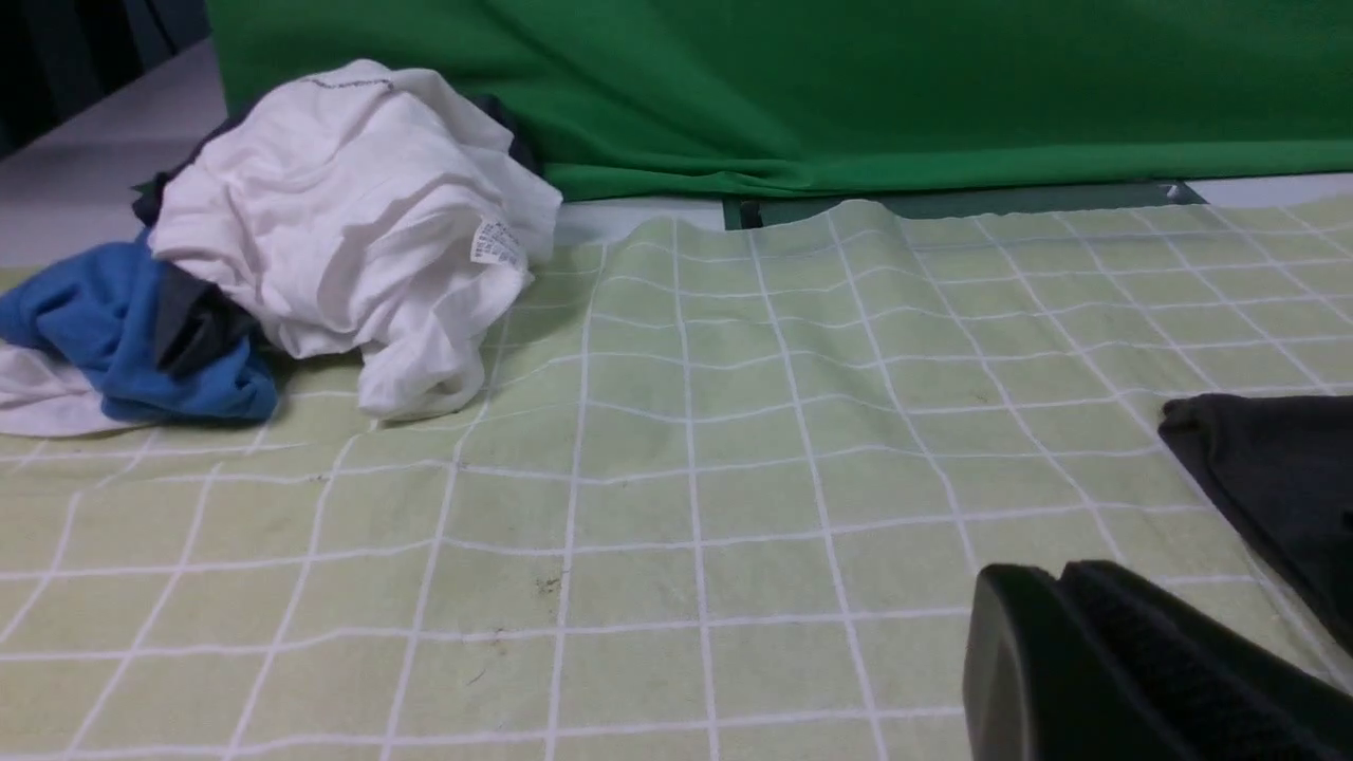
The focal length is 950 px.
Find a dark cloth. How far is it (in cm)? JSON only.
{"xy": [204, 323], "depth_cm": 41.9}
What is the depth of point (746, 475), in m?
0.381
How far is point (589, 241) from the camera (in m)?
0.572
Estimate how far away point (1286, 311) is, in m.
0.483
